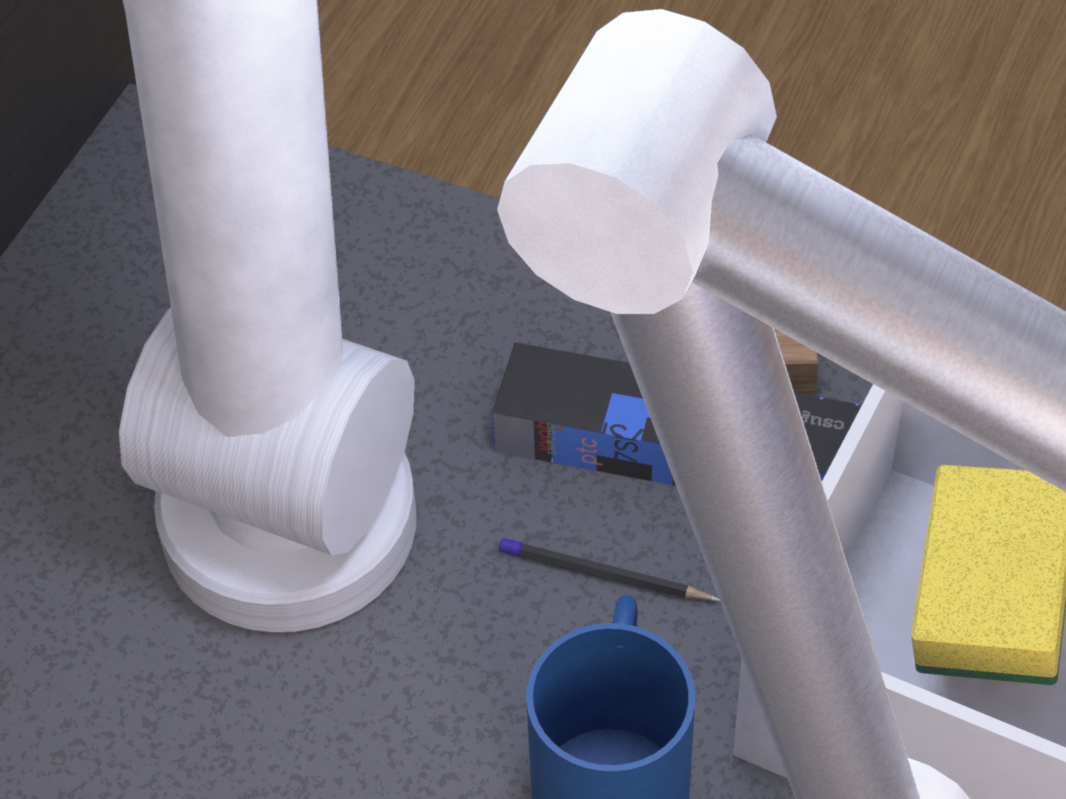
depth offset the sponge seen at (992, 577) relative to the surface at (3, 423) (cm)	-19.5
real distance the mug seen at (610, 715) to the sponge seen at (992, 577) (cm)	20.0
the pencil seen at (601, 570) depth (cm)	121.7
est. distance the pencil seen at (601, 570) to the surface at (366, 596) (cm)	12.3
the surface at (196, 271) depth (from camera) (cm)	104.2
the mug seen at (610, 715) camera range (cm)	115.3
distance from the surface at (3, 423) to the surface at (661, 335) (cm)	70.5
